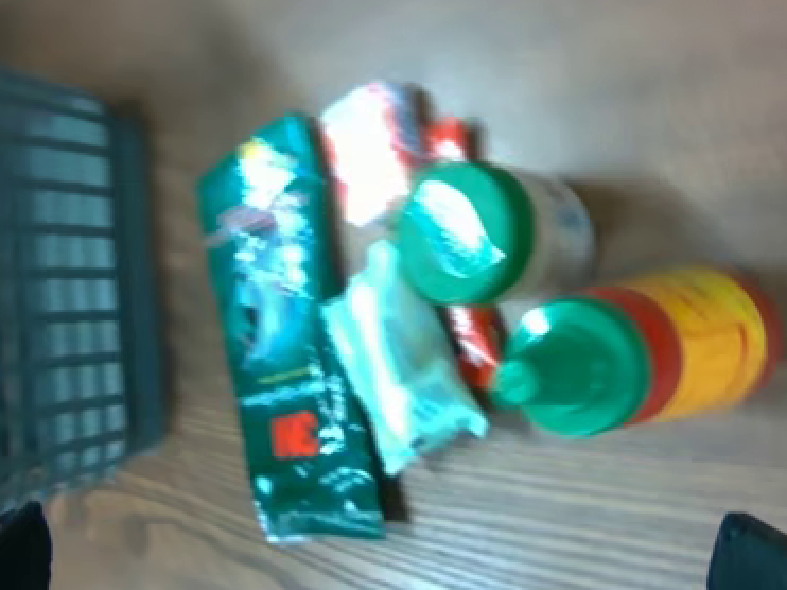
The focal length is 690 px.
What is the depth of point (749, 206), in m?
0.304
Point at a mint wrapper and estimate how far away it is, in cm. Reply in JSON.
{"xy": [261, 192], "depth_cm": 49.5}
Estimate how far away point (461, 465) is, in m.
0.409
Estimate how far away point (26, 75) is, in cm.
56.7
